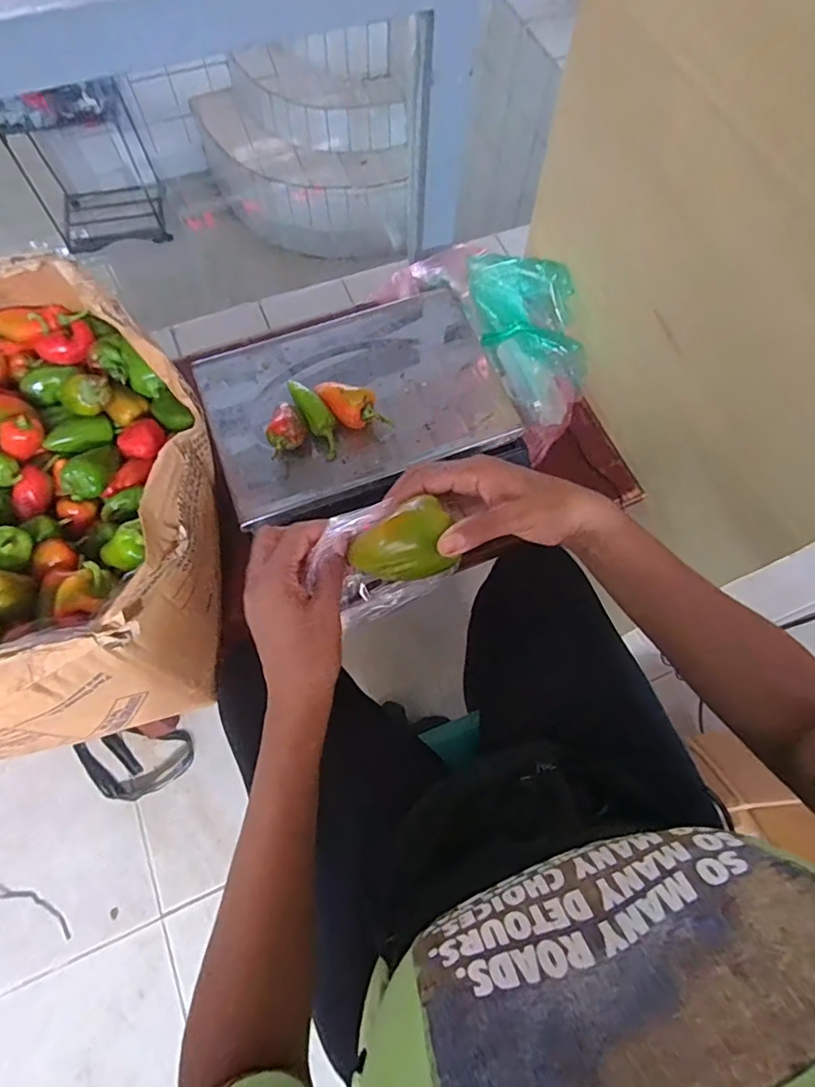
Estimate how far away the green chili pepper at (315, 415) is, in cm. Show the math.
Edge pixels: (289, 381), (335, 456)
Physical size ≈ 9.9 cm
Size in pixels = √((335 − 289)² + (456 − 381)²) = 88 px
Focal length ≈ 530 px
Distance = focal length × physical size ÷ size in pixels = 530 × 9.9 ÷ 88 = 59.6 cm
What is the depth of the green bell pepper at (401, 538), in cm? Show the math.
Edge pixels: (346, 558), (455, 559)
Physical size ≈ 7.7 cm
Size in pixels = √((455 − 346)² + (559 − 558)²) = 109 px
Distance = focal length × physical size ÷ size in pixels = 530 × 7.7 ÷ 109 = 37.4 cm
